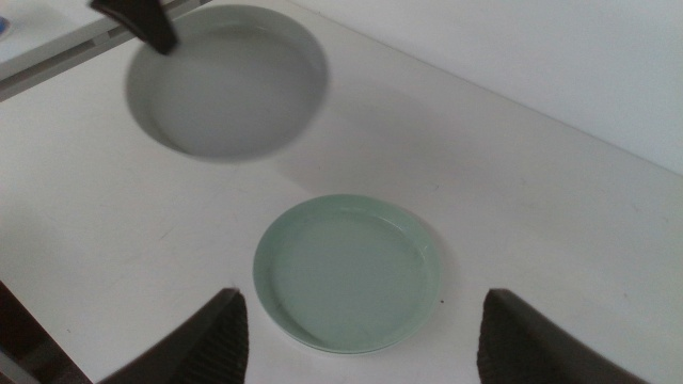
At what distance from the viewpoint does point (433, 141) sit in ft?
2.035

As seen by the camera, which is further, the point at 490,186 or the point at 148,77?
the point at 490,186

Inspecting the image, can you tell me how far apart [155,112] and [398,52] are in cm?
44.2

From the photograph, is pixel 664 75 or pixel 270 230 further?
pixel 664 75

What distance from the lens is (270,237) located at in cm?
50.2

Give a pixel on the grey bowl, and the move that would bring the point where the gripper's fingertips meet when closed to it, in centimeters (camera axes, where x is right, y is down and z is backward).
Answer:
[223,91], offset (-11.0, -12.8, -32.8)

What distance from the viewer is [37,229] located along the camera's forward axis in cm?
52.2

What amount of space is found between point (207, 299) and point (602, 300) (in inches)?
15.11

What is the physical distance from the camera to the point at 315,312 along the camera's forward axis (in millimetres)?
458

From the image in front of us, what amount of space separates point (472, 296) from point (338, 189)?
191 millimetres

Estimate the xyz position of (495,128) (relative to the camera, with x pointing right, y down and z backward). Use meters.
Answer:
(0.214, -0.087, -0.640)

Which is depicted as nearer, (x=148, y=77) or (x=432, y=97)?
(x=148, y=77)

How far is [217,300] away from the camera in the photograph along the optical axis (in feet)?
0.347

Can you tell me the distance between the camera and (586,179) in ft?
1.905

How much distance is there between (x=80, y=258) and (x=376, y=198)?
0.315 m

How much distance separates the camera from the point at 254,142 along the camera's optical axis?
0.429m

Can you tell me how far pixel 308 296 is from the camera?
470 mm

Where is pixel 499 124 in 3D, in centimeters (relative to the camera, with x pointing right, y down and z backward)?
(22.1, -9.4, -64.5)

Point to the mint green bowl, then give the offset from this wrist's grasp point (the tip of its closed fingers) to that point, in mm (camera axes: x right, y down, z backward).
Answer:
(347, 271), offset (6, 46, -369)
